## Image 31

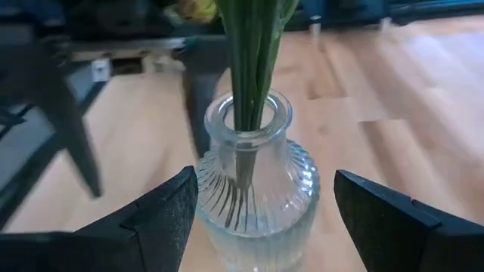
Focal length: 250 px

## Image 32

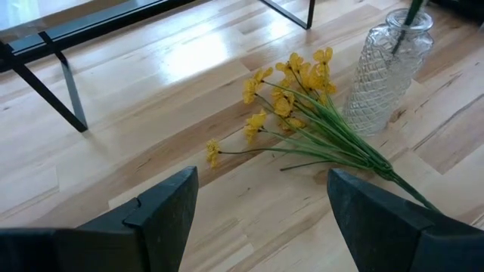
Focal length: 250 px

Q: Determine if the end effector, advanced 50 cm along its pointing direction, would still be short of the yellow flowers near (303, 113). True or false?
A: False.
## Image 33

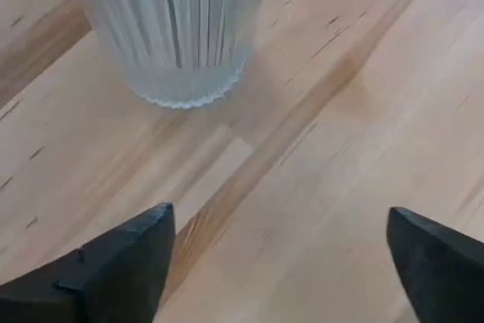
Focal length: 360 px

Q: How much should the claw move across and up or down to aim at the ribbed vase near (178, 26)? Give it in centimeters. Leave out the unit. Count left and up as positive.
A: [3.3, 5.7]
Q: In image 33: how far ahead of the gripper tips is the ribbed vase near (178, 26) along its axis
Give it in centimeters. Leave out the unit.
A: 1.9
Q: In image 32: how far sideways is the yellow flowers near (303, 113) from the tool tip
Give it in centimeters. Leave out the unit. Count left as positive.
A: -6.8
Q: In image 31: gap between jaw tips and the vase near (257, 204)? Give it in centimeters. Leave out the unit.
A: 1.3
